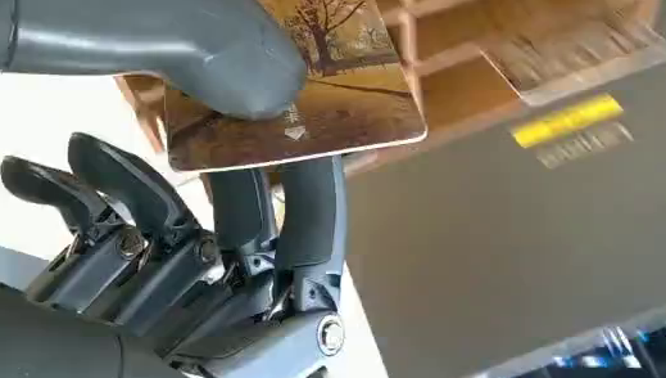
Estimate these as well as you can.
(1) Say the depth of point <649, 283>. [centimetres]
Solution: 32.8 cm.
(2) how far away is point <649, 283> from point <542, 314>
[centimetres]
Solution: 6.3 cm.
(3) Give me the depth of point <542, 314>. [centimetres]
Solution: 33.1 cm.
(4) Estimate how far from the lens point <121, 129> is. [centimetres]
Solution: 40.4 cm.
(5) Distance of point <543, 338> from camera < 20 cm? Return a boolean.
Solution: False
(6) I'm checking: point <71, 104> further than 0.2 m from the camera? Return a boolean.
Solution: True
